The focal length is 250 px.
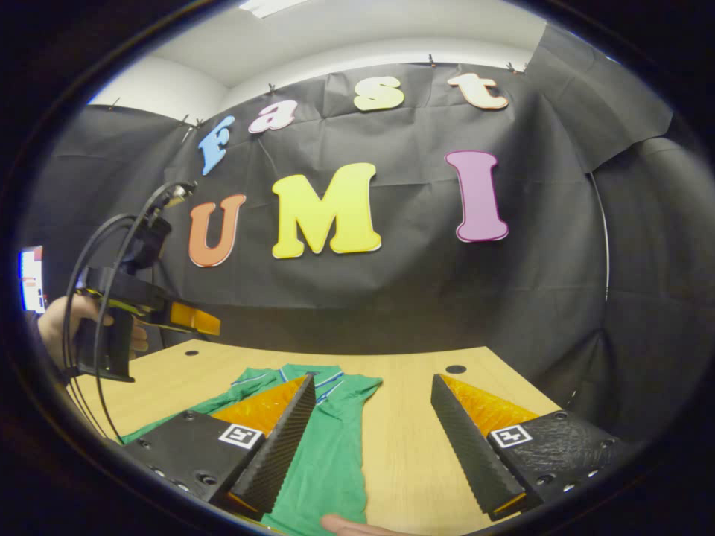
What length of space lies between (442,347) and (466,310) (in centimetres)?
15.1

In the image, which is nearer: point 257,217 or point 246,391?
point 246,391

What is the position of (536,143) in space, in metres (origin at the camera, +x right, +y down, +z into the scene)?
(0.613, -0.509, 0.542)

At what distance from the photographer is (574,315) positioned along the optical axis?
47.4 cm

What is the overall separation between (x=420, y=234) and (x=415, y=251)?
0.058 meters

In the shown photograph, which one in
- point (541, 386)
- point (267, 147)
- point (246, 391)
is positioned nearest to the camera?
point (246, 391)

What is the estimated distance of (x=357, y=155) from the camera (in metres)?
0.708

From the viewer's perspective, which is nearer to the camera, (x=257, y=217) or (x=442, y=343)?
(x=442, y=343)

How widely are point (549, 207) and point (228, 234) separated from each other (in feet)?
3.583

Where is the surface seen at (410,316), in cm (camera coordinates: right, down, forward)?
(14.9, 15.6, 64.8)

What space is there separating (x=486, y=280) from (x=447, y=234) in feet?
0.601

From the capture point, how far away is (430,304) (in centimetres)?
63.2

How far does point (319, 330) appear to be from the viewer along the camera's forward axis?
694 mm

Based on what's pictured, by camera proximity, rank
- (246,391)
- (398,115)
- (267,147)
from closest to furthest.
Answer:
1. (246,391)
2. (398,115)
3. (267,147)

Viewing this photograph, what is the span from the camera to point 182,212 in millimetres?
870

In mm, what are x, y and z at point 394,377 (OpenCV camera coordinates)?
(87, 304, 526)

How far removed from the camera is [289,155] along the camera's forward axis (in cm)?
77.1

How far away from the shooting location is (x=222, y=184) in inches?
33.11

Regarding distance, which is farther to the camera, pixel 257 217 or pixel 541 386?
pixel 257 217

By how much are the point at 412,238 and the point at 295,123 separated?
0.736 metres

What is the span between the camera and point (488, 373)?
0.463 meters

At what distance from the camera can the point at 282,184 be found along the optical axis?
758mm

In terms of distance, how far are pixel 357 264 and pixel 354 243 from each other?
0.068m
